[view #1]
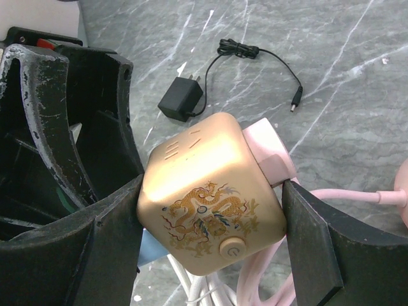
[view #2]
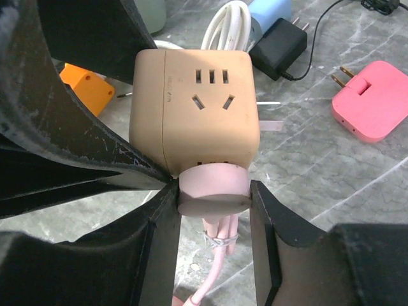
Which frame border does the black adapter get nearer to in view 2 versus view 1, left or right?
right
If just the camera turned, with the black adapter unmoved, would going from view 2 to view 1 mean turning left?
no
